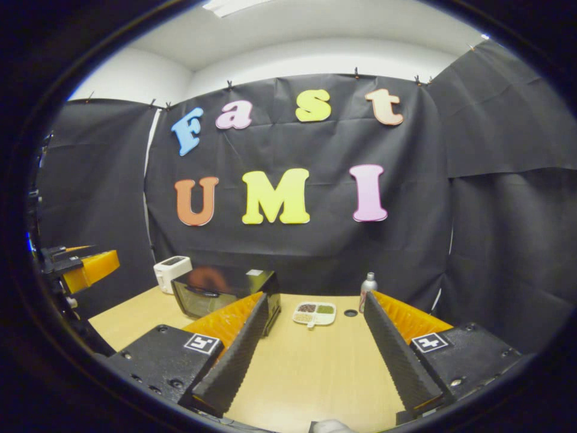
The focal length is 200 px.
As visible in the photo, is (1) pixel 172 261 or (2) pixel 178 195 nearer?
(1) pixel 172 261

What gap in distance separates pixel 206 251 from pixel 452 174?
1.35 m

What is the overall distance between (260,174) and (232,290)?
25.34 inches

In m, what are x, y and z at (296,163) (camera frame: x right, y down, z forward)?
(0.032, -0.293, 0.910)

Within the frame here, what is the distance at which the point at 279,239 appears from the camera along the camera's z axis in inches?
36.39

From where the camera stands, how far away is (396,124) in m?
0.76

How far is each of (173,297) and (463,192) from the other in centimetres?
145.6

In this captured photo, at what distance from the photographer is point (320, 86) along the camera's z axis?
0.86 meters

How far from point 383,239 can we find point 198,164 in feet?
3.58

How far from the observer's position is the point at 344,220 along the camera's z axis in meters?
0.84

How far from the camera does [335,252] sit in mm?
856

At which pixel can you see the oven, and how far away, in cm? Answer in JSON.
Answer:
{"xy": [221, 291], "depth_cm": 51.7}

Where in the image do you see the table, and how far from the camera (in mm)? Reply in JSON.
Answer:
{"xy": [351, 313], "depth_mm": 612}

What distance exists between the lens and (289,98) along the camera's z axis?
2.945 feet

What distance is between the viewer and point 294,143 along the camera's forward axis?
2.978 feet

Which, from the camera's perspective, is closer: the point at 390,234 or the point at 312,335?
the point at 312,335

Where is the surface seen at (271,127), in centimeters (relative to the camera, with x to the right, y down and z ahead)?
(-10.3, -54.7, 93.3)

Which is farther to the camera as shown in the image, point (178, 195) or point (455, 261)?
point (178, 195)

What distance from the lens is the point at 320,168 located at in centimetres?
87.7
